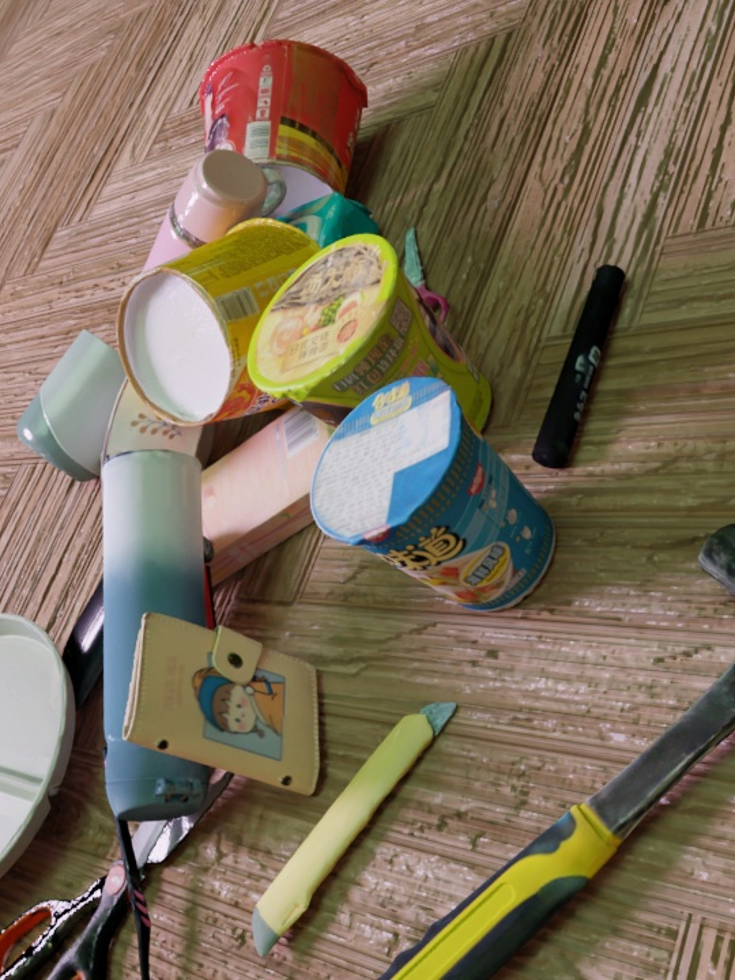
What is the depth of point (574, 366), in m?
0.707
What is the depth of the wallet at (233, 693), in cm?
70.7
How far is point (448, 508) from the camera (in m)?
0.616
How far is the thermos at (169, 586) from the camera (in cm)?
75.7
